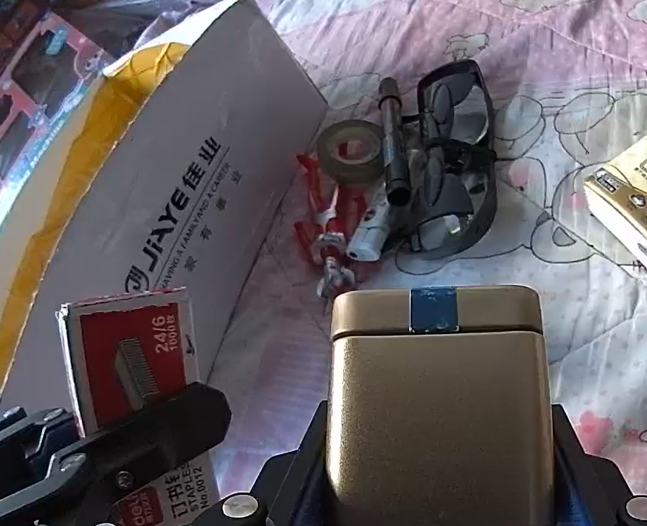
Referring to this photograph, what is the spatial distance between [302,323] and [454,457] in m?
0.191

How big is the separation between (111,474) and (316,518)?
5.4 cm

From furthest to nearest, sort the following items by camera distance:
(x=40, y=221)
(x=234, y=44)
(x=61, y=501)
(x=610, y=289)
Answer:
(x=40, y=221) → (x=234, y=44) → (x=610, y=289) → (x=61, y=501)

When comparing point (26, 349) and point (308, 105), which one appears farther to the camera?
point (308, 105)

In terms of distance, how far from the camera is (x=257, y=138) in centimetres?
31.6

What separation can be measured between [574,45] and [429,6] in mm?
167

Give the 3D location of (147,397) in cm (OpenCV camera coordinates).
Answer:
(-5.0, 3.6, 12.4)

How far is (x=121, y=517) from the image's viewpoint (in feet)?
0.377

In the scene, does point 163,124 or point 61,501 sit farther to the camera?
point 163,124

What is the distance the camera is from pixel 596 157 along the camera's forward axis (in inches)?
8.67

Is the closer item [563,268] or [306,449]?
[306,449]

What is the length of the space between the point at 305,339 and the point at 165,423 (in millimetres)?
149

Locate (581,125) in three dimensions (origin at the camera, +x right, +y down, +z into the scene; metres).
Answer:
(0.142, -0.081, 0.236)

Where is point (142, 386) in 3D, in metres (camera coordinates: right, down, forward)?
(-0.051, 0.032, 0.123)

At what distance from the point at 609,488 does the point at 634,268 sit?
0.145 metres

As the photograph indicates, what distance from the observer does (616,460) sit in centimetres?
14.6

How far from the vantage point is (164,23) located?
75.0cm

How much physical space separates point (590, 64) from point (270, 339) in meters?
0.265

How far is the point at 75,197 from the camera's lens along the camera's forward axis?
1.407ft

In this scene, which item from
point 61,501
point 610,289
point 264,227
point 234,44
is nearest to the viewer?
point 61,501

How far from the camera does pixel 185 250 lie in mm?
280

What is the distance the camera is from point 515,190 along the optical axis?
238mm

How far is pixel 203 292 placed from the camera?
292 mm
